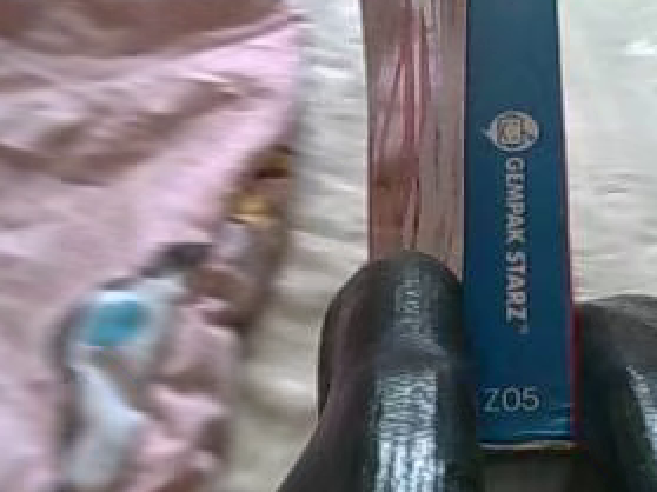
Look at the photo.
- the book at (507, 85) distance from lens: 9.9 cm
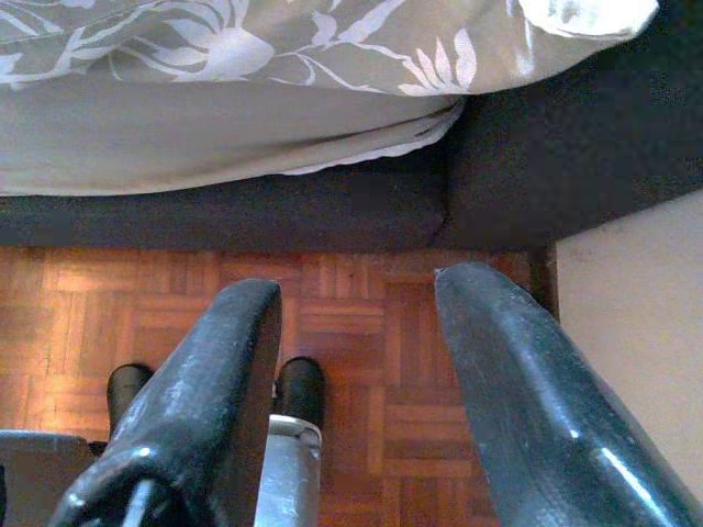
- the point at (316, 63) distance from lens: 24.4 cm
